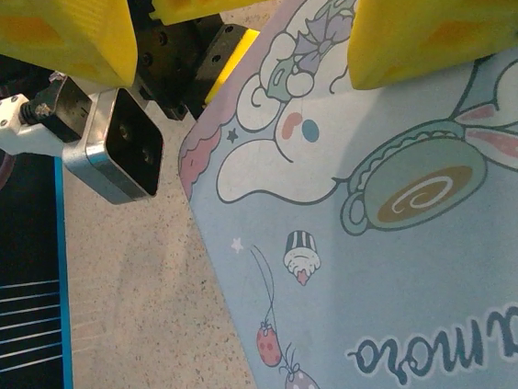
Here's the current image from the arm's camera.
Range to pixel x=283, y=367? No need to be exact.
Pixel x=283, y=367 sits 112 mm from the camera.
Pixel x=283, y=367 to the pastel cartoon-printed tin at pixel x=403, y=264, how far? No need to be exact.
The real-world distance between pixel x=283, y=367 and the pastel cartoon-printed tin at pixel x=403, y=264 is approximately 52 mm.
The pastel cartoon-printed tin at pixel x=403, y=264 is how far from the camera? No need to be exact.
Seen from the camera, the pastel cartoon-printed tin at pixel x=403, y=264 lies at a depth of 89 mm.
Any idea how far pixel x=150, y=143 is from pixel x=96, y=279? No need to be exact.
A straight line from pixel x=150, y=143 to pixel x=96, y=279 would be 306 mm long.
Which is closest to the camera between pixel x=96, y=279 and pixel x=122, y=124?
In this photo, of pixel x=96, y=279 and pixel x=122, y=124, the one closer to the camera is pixel x=122, y=124.
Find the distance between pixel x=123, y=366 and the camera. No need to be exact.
The z-distance from the camera to pixel x=123, y=366 is 358 mm.
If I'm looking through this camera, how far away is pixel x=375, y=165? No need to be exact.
In camera coordinates, pixel x=375, y=165 has a depth of 96 mm.
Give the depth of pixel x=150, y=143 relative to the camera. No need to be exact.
In camera coordinates, pixel x=150, y=143 has a depth of 173 mm.
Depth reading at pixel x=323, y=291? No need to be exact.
From the lens, pixel x=323, y=291 is about 104 mm away.
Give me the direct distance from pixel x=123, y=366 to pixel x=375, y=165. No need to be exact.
The distance separating pixel x=123, y=366 and pixel x=375, y=165 is roughly 363 mm.
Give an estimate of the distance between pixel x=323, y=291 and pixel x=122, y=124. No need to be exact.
In the real scene, pixel x=323, y=291 and pixel x=122, y=124 are separated by 110 mm, point to point.
